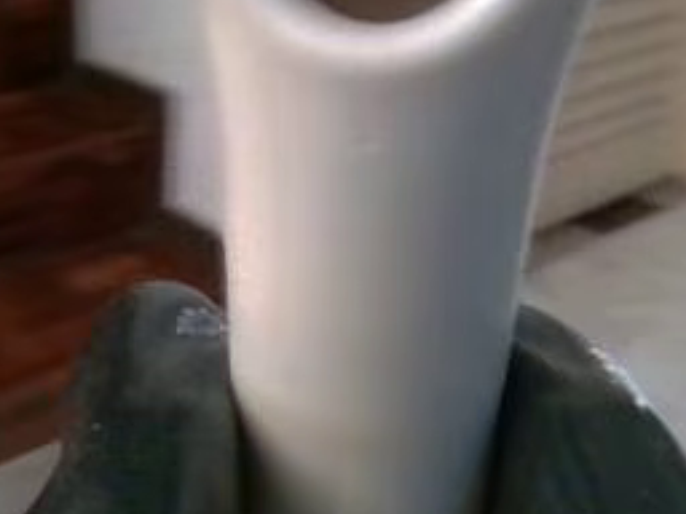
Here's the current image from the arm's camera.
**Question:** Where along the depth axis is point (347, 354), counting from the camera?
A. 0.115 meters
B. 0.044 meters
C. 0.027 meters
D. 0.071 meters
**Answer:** D. 0.071 meters

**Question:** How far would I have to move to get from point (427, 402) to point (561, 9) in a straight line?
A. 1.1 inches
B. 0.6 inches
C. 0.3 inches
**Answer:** A. 1.1 inches

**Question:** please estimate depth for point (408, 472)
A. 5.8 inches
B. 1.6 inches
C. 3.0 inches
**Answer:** C. 3.0 inches

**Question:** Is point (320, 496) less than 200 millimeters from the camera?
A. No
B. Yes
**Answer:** B. Yes

